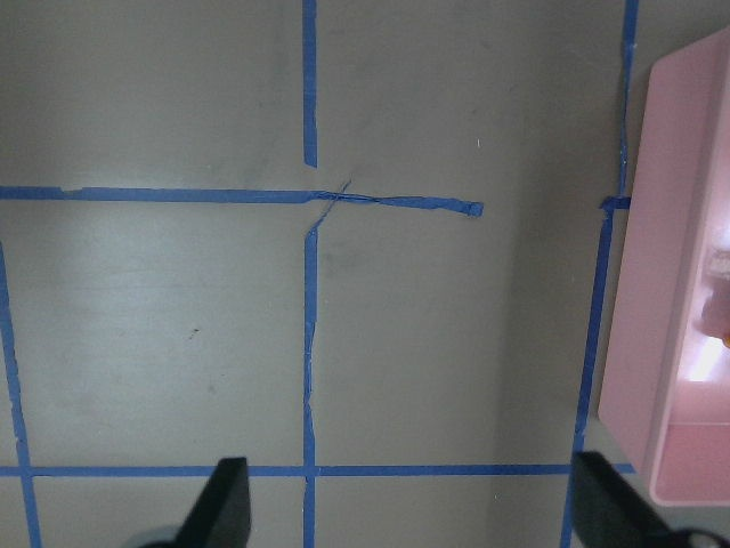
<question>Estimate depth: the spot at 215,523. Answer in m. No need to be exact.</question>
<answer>That's 0.11m.</answer>
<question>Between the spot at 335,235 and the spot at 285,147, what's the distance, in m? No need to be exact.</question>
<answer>They're about 0.08m apart.</answer>
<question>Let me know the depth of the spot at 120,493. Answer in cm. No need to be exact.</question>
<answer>It's roughly 46cm from the lens.</answer>
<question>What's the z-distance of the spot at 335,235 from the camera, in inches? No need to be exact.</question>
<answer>Maybe 16in.</answer>
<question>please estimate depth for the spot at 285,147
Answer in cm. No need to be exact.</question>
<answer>I'd say 40cm.</answer>
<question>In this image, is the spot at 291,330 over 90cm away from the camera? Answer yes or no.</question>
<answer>no</answer>
